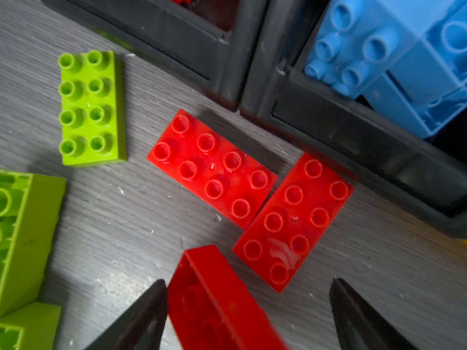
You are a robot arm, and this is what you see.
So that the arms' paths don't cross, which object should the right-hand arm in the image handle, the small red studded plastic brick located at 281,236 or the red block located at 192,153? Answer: The small red studded plastic brick
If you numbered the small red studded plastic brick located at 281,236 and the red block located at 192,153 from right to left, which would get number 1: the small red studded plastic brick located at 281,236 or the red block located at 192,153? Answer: The small red studded plastic brick
